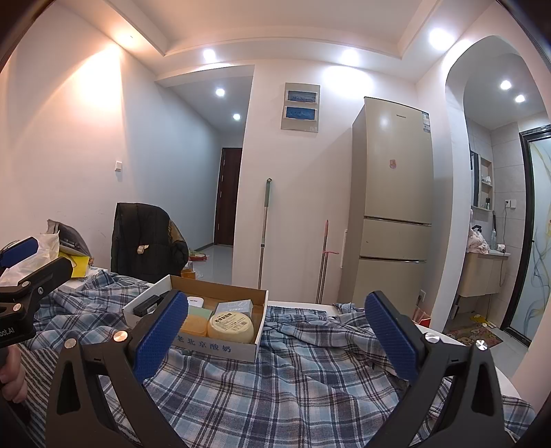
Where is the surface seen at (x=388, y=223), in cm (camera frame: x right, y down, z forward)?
(71.1, -4.0, 118.6)

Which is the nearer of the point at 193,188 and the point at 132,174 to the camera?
the point at 132,174

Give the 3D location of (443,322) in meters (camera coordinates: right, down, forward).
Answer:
(1.451, 0.791, 1.250)

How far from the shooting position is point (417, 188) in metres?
1.13

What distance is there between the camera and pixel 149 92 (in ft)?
5.82

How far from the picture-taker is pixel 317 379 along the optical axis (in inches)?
9.35

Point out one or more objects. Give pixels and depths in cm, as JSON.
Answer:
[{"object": "round yellow tin", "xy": [230, 327], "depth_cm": 28.7}, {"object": "shallow cardboard box", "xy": [220, 347], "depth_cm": 26.8}, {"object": "blue plaid cloth", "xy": [310, 379], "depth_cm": 23.1}, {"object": "grey-blue box", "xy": [235, 306], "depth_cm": 36.9}]

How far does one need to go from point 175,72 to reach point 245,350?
2.71 meters

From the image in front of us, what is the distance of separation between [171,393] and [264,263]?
1614 mm

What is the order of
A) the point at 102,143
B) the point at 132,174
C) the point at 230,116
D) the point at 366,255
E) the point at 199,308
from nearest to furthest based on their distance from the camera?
the point at 199,308, the point at 366,255, the point at 102,143, the point at 132,174, the point at 230,116

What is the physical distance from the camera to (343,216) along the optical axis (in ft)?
5.55

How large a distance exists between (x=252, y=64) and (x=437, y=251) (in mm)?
2422

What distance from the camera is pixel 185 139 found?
2.88 metres

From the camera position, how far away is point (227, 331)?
27.4cm

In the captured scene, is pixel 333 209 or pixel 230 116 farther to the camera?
pixel 230 116

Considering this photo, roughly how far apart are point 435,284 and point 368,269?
0.71 metres

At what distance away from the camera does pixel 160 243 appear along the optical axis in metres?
1.38

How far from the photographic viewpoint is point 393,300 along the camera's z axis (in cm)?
122.5
